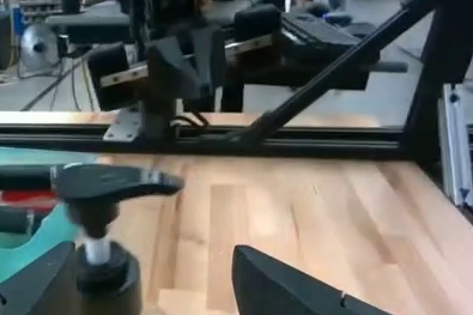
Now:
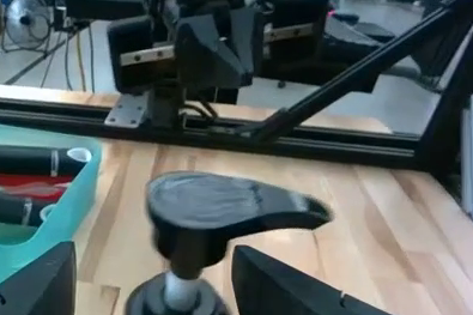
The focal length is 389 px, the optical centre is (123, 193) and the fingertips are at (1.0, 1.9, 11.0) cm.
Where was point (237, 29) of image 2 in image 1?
[198, 47]
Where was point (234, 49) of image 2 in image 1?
[194, 65]
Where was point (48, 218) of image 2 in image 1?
[45, 223]
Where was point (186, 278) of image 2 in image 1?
[98, 237]
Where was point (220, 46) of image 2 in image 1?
[183, 63]
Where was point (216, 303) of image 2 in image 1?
[128, 257]
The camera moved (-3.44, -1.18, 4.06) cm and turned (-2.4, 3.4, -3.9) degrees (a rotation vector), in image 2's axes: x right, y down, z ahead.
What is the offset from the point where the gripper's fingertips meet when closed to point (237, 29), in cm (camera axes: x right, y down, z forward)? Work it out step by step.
Same point in image 1: (198, 47)
Lens distortion: small
Without the rotation = (198, 47) rotated by (2.4, -3.4, 3.9) degrees = (186, 34)
Shift in x = 186 - 237 = -51 px
Pixels from centre = 186 - 123 = 63 px
Depth = (focal length · move right - pixels from centre · move ahead) / shift = (389 · (-3.44) - 63 · 4.06) / (-51) = (-1338.16 - 255.78) / (-51) = -1593.94 / (-51) = 31.3 cm
Right of the camera = (x - centre x) · depth / focal length = (237 - 123) · 31.3 / 389 = 9.2 cm
Down from the camera = (y - centre y) · depth / focal length = (29 - 193) · 31.3 / 389 = -13.2 cm
Offset = (right, down, depth) - fingertips = (9.2, -13.2, 31.3) - (1.0, 1.9, 11.0) = (8.2, -15.1, 20.3) cm
Between the fingers? no
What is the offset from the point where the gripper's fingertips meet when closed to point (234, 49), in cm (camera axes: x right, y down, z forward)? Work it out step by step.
Same point in image 1: (194, 65)
Lens distortion: small
Without the rotation = (194, 65) rotated by (2.4, -3.4, 3.9) degrees = (180, 52)
Shift in x = 180 - 234 = -54 px
Pixels from centre = 180 - 123 = 57 px
Depth = (focal length · move right - pixels from centre · move ahead) / shift = (389 · (-3.44) - 57 · 4.06) / (-54) = (-1338.16 - 231.42) / (-54) = -1569.58 / (-54) = 29.1 cm
Right of the camera = (x - centre x) · depth / focal length = (234 - 123) · 29.1 / 389 = 8.3 cm
Down from the camera = (y - centre y) · depth / focal length = (49 - 193) · 29.1 / 389 = -10.8 cm
Offset = (right, down, depth) - fingertips = (8.3, -10.8, 29.1) - (1.0, 1.9, 11.0) = (7.3, -12.7, 18.1) cm
Between the fingers? no
